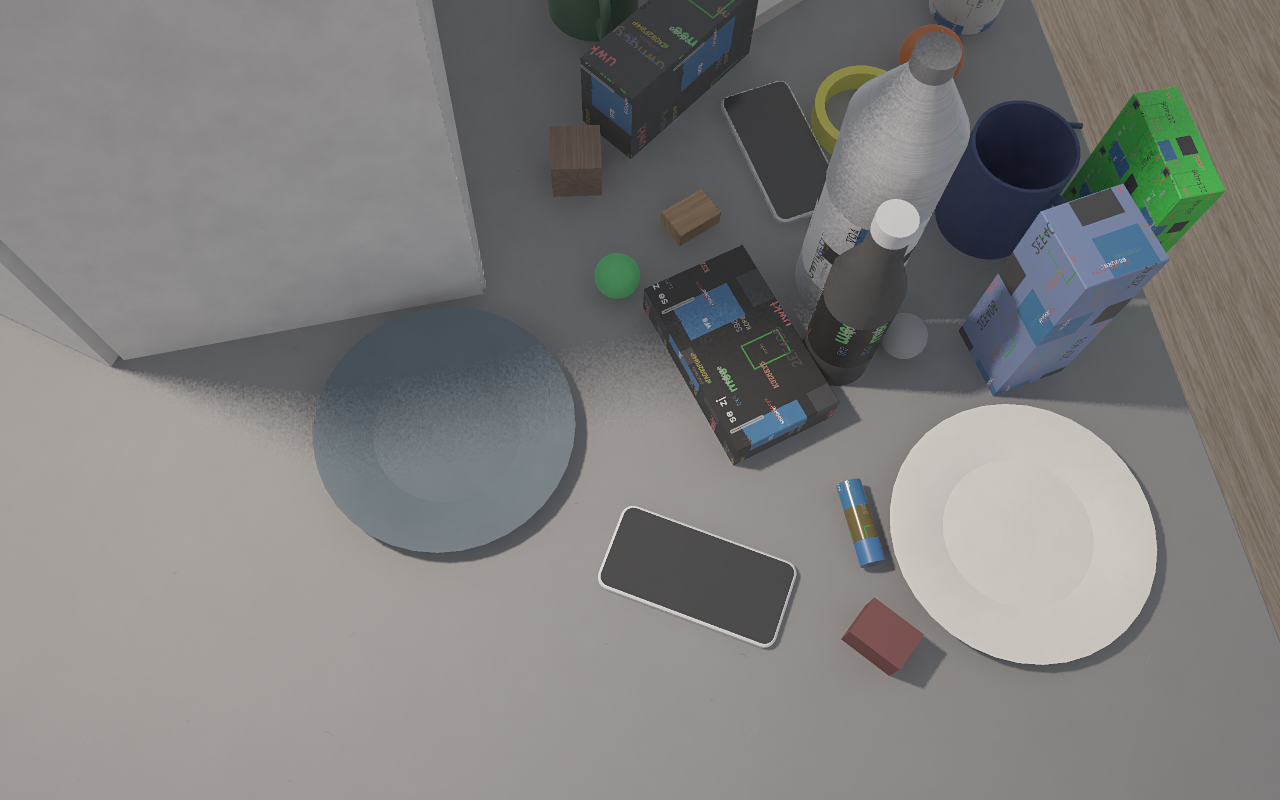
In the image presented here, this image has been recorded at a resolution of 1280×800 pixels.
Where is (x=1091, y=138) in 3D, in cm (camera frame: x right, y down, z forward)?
(79.3, -45.9, 196.4)

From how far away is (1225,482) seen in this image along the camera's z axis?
173.8 centimetres

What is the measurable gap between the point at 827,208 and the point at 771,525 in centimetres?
26.0

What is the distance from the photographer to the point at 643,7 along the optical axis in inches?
39.09

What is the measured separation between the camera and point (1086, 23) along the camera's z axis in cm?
205.6

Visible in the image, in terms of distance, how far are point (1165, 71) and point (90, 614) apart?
6.390 ft

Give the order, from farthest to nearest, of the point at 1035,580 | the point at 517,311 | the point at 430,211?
the point at 517,311 > the point at 1035,580 > the point at 430,211

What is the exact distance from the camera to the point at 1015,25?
1.111m

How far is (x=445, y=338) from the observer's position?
3.151ft

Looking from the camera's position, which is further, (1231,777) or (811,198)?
(811,198)

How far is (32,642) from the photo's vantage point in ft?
2.857

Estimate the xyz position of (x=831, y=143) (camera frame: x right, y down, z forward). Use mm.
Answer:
(178, -238, 1039)

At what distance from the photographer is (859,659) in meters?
0.882

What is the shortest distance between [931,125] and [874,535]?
0.329m

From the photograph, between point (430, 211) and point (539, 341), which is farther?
point (539, 341)

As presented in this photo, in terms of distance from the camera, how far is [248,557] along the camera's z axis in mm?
899

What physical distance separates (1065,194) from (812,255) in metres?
0.260
